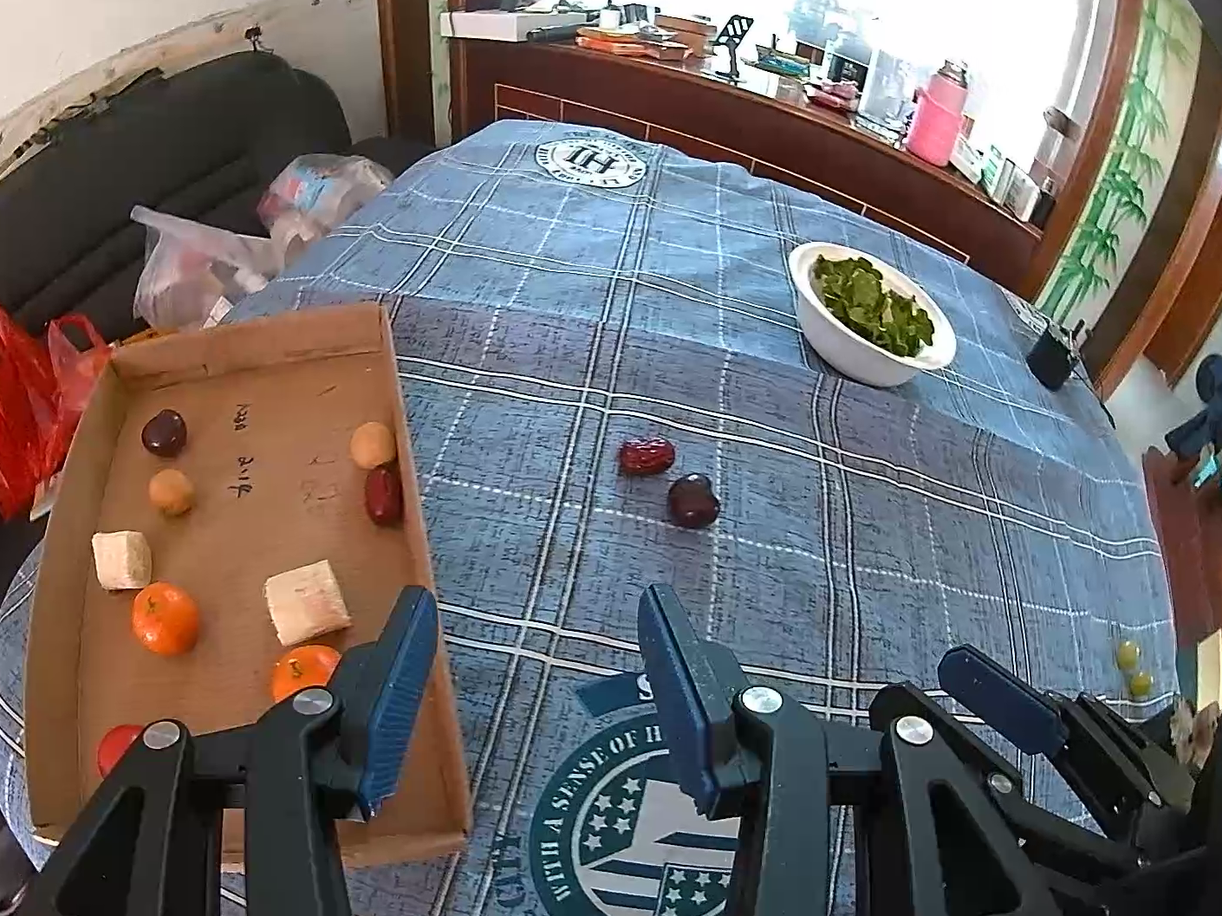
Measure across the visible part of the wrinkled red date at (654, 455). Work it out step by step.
Physical size ≈ 3.2 cm
Opposite edges: (618, 458), (675, 454)
Size in the image = √((675 − 618)² + (458 − 454)²) = 57 px
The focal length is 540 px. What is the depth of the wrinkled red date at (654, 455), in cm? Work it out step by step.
Depth = focal length × physical size / size in the image = 540 × 3.2 / 57 = 30.3 cm
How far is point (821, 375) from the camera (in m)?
0.326
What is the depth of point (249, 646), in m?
0.212
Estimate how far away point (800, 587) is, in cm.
25.2
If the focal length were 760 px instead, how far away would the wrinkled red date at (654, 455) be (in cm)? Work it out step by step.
Depth = focal length × physical size / size in the image = 760 × 3.2 / 57 = 42.7 cm
